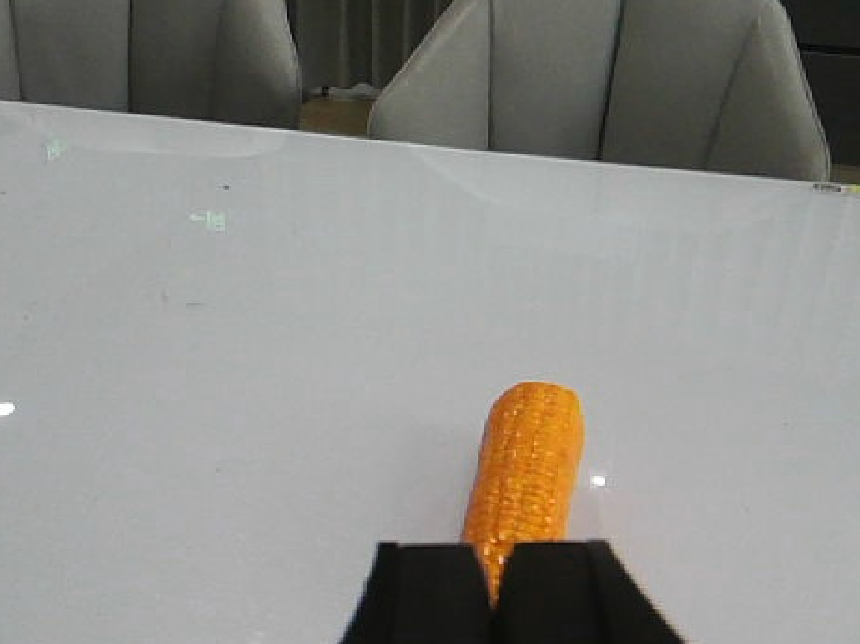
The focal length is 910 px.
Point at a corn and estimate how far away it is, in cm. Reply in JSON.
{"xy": [531, 445], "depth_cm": 37.9}
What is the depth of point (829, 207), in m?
0.822
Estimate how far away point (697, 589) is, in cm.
37.3
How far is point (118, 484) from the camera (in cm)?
40.9
